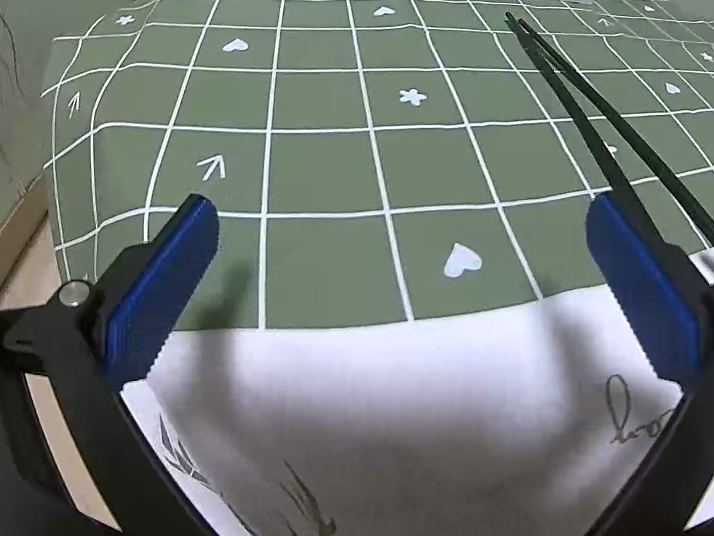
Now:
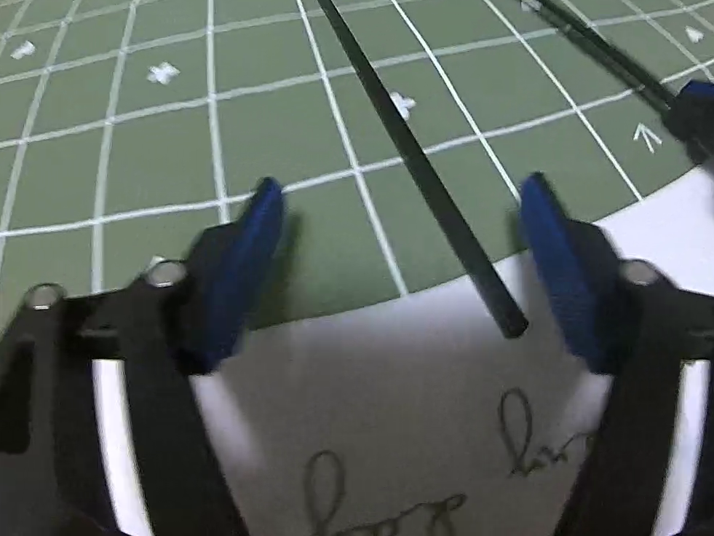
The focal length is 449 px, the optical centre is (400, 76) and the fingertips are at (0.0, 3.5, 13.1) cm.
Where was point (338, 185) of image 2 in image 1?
[578, 200]
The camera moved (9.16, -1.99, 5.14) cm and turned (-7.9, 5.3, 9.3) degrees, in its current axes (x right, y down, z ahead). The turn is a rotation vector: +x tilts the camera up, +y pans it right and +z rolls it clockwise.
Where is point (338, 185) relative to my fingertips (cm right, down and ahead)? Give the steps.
In image 1: (578, 200)
Lens distortion: too large to triangulate
Depth by eye ≈ 14.9 cm
Right of the camera = (x − centre x) × depth / focal length = (338 − 400) × 14.9 / 449 = -2.1 cm
Down from the camera = (y − centre y) × depth / focal length = (185 − 76) × 14.9 / 449 = 3.6 cm
Offset = (right, down, depth) − fingertips = (-2.1, 3.6, 14.9) − (0.0, 3.5, 13.1) = (-2.1, 0.1, 1.8) cm
Between the fingers? no
